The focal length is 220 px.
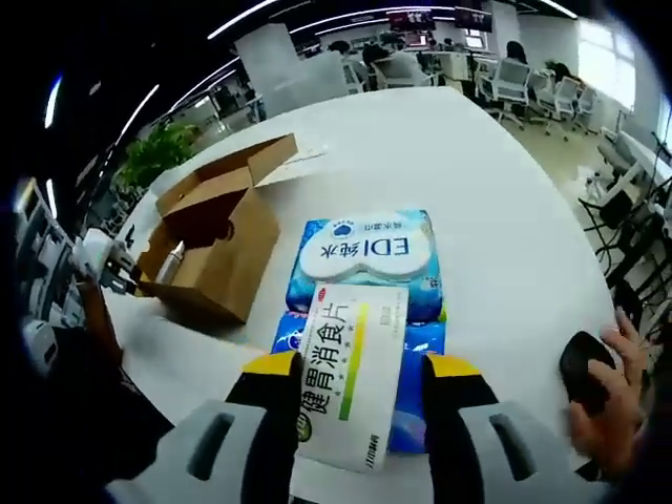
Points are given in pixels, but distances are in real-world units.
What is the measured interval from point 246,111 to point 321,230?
5.487 meters

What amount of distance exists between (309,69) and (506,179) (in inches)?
40.73

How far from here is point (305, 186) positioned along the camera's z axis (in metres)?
0.391

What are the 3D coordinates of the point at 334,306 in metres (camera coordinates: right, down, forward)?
(-0.011, 0.032, 0.140)

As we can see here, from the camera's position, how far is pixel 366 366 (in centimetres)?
11.0

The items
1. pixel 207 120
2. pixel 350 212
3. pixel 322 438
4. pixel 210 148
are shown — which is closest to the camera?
pixel 322 438

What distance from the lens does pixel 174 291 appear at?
0.209m

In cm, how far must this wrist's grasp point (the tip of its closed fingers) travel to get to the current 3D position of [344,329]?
1.9

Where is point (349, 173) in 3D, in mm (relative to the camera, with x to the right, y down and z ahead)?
(-5, -150, 378)

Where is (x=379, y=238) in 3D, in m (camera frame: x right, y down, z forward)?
(0.024, -0.015, 0.188)

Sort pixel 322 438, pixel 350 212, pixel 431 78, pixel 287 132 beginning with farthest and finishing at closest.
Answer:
pixel 431 78
pixel 287 132
pixel 350 212
pixel 322 438

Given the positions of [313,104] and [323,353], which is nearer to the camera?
[323,353]

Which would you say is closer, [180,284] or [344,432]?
[344,432]

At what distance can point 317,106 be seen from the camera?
2.543ft

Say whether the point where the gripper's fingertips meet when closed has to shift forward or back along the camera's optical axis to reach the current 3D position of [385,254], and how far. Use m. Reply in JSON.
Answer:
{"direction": "forward", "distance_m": 0.049}

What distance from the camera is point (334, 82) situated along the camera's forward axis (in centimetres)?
80.5

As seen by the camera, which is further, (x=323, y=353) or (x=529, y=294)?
(x=529, y=294)

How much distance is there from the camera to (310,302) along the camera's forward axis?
18.6cm

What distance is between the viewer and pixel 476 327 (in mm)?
183

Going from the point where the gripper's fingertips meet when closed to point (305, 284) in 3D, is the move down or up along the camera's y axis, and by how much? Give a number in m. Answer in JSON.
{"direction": "up", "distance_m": 0.031}

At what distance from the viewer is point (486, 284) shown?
0.668 feet

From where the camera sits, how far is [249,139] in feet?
2.498

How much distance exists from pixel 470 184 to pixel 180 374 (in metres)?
0.535

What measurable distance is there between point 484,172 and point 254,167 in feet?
1.167

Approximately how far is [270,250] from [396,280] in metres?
0.208

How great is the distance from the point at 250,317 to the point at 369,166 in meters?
0.317

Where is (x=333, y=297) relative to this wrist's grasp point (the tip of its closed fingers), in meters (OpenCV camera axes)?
(-0.023, -0.028, 0.017)
